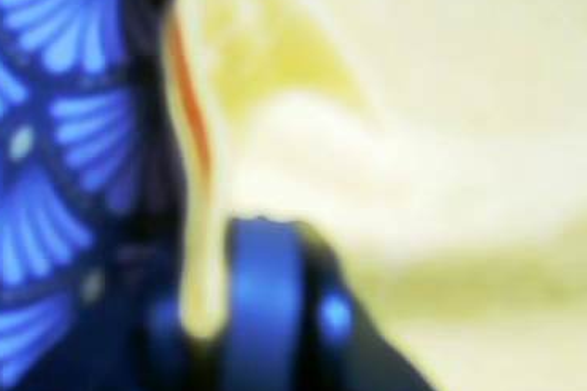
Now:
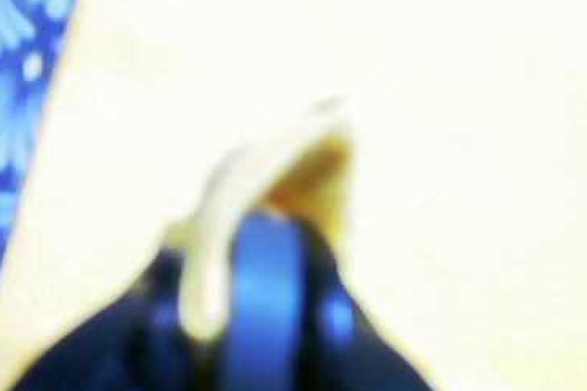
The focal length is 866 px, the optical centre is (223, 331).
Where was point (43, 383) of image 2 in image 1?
on the gripper
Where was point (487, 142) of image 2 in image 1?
out of view
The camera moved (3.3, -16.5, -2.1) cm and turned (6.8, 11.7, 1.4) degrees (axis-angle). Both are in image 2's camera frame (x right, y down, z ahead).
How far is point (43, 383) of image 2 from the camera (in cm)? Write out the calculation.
Same point in image 1: it moves with the camera, so can't triangulate
Depth by eye ≈ 9.1 cm
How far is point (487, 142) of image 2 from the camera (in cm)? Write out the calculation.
Same point in image 1: out of view, so can't triangulate
Depth by eye ≈ 23.0 cm
